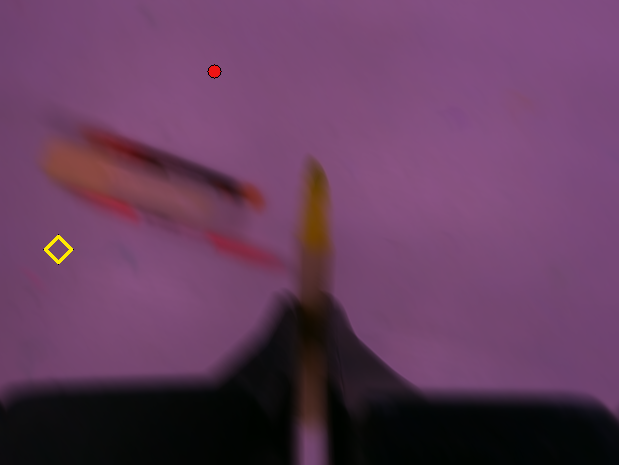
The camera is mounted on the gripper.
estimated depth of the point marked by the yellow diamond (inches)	10.5
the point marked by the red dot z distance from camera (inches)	10.0
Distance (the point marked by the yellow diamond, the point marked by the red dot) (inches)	5.8
